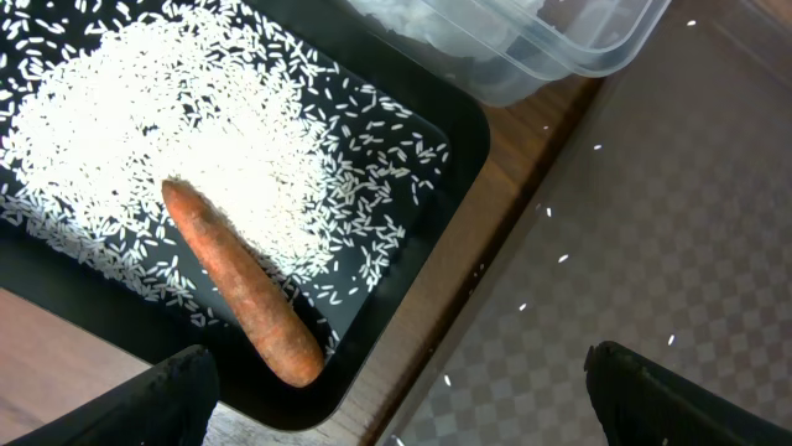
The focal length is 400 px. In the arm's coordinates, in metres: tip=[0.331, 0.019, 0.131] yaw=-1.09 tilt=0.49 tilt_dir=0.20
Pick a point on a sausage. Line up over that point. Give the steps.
Sausage: at (276, 330)
Spot straight below the gripper: (362, 285)
Error right in the picture ≈ -0.045 m
Error up in the picture ≈ -0.019 m
Picture right, in the arm's axes = (cos(yaw), sin(yaw)) = (cos(-1.09), sin(-1.09)) = (0.462, -0.887)
Picture up, in the arm's axes = (-sin(yaw), cos(yaw)) = (0.887, 0.462)
Move = error right * picture right + error up * picture up = -0.045 * (0.462, -0.887) + (-0.019) * (0.887, 0.462) = (-0.038, 0.031) m
Goal = tip + move = (0.331, 0.019) + (-0.038, 0.031) = (0.293, 0.050) m
Length of the move = sqrt((-0.038)^2 + 0.031^2) = 0.049 m
Lined up before the move (within 0.02 m)? 0.049 >= 0.02, so no
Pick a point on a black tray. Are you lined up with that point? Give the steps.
Black tray: at (42, 274)
Spot straight below the gripper: (362, 285)
Error right in the picture ≈ -0.160 m
Error up in the picture ≈ 0.008 m
Picture right, in the arm's axes = (cos(yaw), sin(yaw)) = (cos(-1.09), sin(-1.09)) = (0.462, -0.887)
Picture up, in the arm's axes = (-sin(yaw), cos(yaw)) = (0.887, 0.462)
Move = error right * picture right + error up * picture up = -0.160 * (0.462, -0.887) + 0.008 * (0.887, 0.462) = (-0.067, 0.146) m
Goal = tip + move = (0.331, 0.019) + (-0.067, 0.146) = (0.264, 0.165) m
Length of the move = sqrt((-0.067)^2 + 0.146^2) = 0.161 m
Lined up (within 0.02 m)? 0.161 >= 0.02, so no
